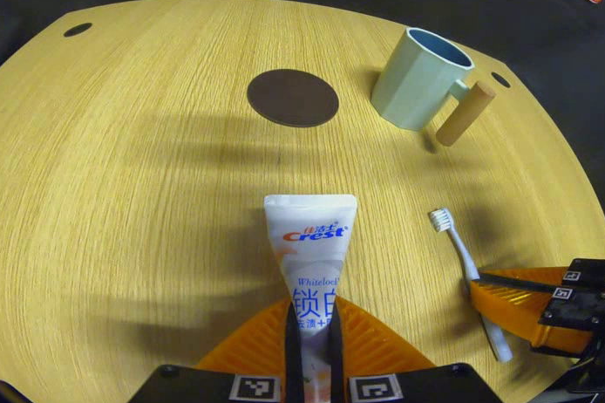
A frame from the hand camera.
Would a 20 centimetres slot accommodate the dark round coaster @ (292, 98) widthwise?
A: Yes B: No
A: Yes
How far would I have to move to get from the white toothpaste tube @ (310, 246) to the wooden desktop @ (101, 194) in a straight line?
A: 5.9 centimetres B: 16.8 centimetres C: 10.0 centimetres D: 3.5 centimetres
B: 16.8 centimetres
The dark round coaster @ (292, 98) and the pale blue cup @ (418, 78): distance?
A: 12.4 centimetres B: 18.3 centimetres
A: 12.4 centimetres
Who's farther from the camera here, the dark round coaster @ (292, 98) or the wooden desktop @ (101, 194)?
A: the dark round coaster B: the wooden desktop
A: the dark round coaster
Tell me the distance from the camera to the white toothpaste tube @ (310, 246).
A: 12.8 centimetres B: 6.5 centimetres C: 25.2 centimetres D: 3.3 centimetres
A: 12.8 centimetres
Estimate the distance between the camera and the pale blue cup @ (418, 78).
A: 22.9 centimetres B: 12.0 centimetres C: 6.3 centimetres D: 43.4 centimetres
A: 22.9 centimetres
